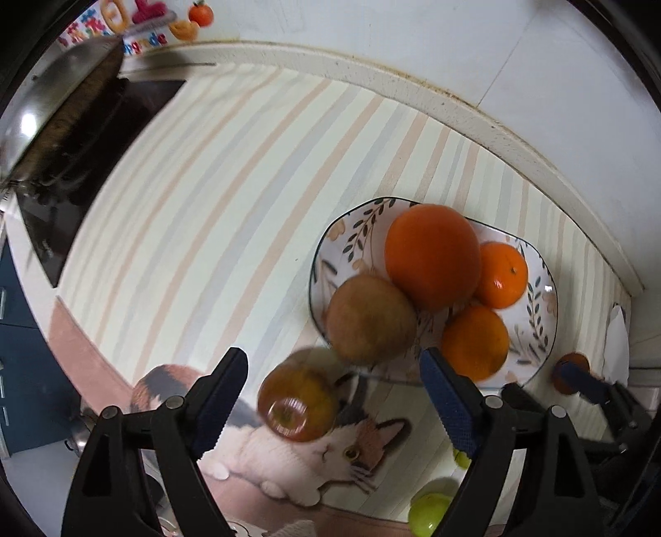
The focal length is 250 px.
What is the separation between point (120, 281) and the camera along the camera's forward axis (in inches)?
8.48

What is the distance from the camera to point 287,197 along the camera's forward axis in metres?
0.240

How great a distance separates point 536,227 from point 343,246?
26.7 centimetres

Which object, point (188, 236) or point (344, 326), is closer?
point (344, 326)

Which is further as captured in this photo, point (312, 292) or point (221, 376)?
point (312, 292)

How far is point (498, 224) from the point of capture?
0.808 ft

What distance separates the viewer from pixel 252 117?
25.8 centimetres

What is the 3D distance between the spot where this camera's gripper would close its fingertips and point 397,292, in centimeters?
5.9

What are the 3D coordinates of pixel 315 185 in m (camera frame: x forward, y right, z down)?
(0.243, -0.017, -0.096)

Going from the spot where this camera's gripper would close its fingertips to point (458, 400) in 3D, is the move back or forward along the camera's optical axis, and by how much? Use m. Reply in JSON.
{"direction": "back", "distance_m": 0.056}

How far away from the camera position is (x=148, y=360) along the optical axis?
20.3 centimetres

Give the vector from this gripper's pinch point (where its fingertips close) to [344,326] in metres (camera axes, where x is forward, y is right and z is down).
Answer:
(0.026, 0.008, -0.006)

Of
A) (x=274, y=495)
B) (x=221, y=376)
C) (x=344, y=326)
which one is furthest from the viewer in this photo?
(x=274, y=495)

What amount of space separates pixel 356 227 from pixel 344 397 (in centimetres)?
15.0

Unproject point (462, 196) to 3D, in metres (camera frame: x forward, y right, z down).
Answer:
(0.250, 0.148, -0.095)

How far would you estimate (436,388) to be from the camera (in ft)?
0.305

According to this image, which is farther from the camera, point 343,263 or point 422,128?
point 422,128

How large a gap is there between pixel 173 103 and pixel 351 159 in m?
0.307

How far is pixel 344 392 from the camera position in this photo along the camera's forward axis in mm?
209

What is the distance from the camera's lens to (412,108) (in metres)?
0.271

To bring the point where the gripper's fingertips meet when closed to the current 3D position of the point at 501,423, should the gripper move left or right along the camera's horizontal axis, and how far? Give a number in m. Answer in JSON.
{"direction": "right", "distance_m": 0.054}

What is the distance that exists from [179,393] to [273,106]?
0.349m

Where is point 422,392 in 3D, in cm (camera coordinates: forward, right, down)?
(21.1, 8.4, 10.5)

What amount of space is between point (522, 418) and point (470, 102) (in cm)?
33.9

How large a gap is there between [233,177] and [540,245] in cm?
38.4

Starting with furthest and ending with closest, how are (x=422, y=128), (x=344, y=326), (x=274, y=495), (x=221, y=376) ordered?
(x=422, y=128) > (x=274, y=495) > (x=344, y=326) > (x=221, y=376)

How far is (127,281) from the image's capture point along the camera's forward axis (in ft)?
0.709
